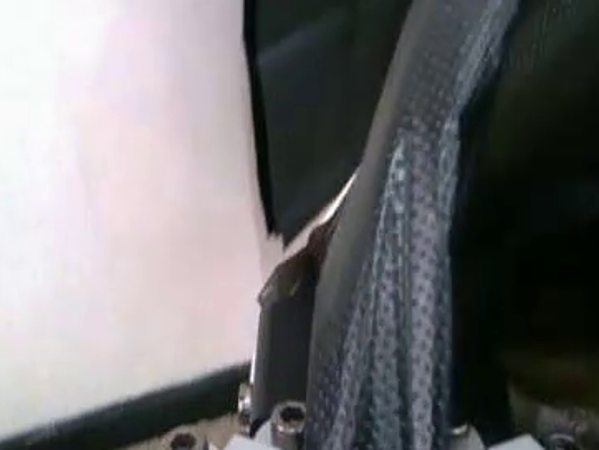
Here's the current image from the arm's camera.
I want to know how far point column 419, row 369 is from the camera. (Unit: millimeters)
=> 82
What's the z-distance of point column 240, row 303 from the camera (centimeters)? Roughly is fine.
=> 52
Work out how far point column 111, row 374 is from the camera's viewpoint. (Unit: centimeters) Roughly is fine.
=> 51
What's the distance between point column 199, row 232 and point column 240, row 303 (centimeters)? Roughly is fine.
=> 8
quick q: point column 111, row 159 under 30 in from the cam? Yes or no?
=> yes
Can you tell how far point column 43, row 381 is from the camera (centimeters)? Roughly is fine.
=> 49
